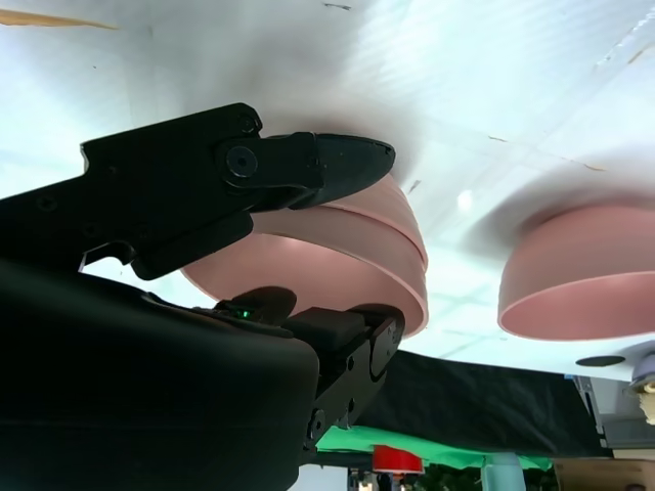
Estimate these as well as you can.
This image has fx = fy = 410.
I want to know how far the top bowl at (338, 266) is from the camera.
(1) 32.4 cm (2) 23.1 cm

2

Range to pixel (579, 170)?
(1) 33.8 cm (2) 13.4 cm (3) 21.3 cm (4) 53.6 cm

3

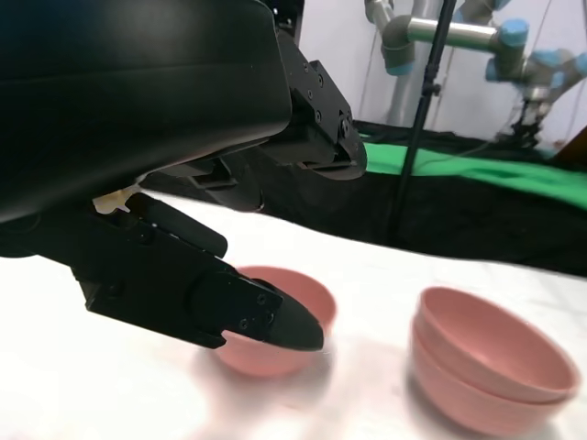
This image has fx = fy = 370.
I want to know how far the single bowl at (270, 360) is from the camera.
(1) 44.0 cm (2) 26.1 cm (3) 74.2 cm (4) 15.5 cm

2

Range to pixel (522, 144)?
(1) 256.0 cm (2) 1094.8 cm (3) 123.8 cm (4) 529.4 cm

3

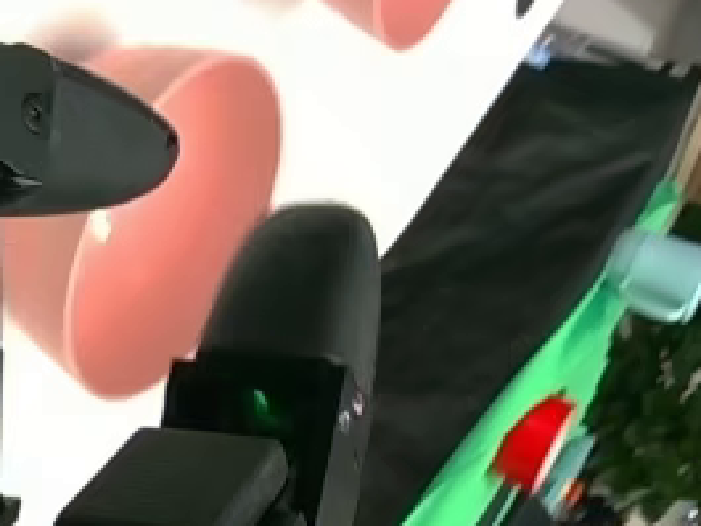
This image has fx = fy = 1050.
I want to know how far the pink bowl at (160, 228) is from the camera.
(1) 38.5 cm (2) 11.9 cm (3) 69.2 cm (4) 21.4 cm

1

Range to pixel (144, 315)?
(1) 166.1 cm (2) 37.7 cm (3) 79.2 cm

2

